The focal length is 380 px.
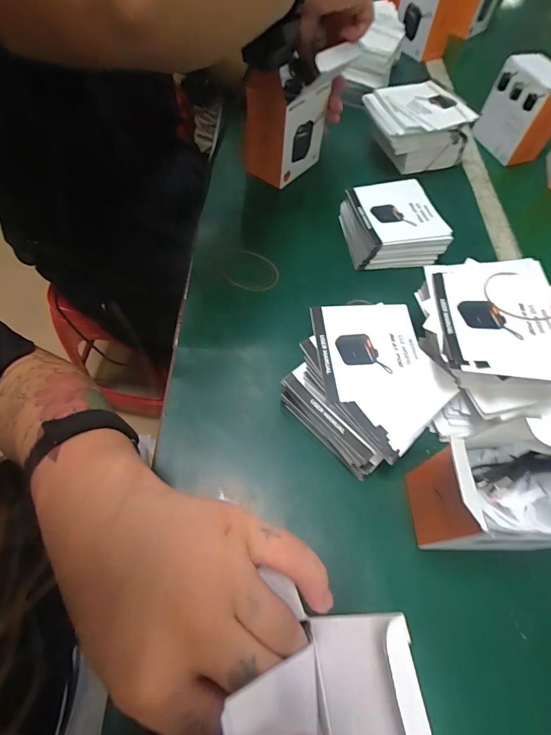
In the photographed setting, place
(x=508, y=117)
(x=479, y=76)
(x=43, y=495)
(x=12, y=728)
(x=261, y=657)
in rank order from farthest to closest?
(x=479, y=76) > (x=508, y=117) > (x=12, y=728) > (x=43, y=495) > (x=261, y=657)

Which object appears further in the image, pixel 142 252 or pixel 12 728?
pixel 142 252

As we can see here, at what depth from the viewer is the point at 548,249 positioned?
2.631 feet

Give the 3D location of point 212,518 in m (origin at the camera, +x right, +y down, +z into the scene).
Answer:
(-0.031, 0.074, 0.186)

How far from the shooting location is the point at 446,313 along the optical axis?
0.342m

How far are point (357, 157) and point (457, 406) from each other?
1.449 ft

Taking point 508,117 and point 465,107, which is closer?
point 465,107

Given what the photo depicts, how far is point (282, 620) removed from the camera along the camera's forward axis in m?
0.178

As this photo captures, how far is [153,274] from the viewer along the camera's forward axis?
2.086 ft

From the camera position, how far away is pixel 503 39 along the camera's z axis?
89.2 cm

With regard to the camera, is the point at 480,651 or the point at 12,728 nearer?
the point at 480,651

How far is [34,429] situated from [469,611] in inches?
14.24

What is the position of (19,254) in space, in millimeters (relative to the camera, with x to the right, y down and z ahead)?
(-462, -204, 684)

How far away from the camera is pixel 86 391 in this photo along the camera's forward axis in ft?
0.937

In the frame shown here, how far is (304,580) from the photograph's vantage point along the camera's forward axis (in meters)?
0.183

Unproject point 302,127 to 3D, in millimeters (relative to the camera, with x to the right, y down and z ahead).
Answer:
(35, -316, 498)

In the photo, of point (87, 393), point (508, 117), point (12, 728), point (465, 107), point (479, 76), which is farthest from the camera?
point (479, 76)

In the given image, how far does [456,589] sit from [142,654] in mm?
272

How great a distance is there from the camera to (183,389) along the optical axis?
0.386 meters

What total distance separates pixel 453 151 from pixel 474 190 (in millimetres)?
66

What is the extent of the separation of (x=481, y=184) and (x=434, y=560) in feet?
1.777

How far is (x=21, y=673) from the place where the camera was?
14.17 inches

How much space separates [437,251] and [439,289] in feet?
0.440
